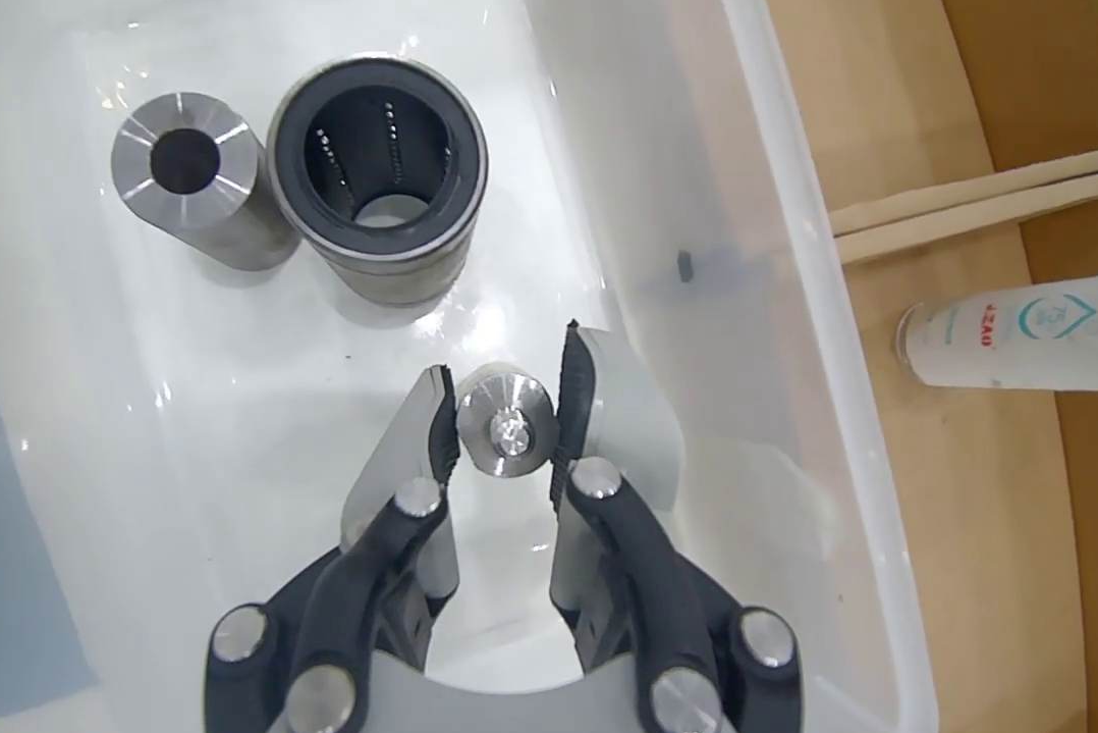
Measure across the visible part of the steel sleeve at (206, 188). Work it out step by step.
Actual size ≈ 3.7 cm
Endpoints: (179, 239), (244, 120)
Size in the image = √((244 − 179)² + (239 − 120)²) = 136 px
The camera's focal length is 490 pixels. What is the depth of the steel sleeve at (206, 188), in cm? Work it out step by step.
Distance = focal length × actual size ÷ size in the image = 490 × 3.7 ÷ 136 = 13.3 cm
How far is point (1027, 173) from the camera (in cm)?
15.2
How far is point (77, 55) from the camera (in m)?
0.17
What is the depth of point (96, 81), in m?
0.17
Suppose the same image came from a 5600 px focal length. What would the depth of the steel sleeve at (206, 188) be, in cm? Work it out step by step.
Distance = focal length × actual size ÷ size in the image = 5600 × 3.7 ÷ 136 = 152.4 cm
